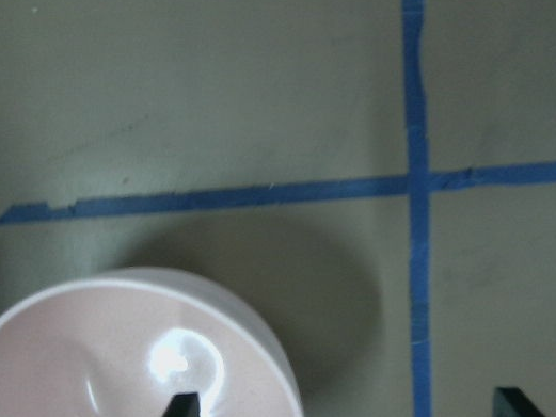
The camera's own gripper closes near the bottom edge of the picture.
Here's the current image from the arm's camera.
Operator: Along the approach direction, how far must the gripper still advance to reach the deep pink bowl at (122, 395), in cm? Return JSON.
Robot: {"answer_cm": 10.9}
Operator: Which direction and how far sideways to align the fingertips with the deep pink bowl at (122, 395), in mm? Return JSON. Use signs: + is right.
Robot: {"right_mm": -114}
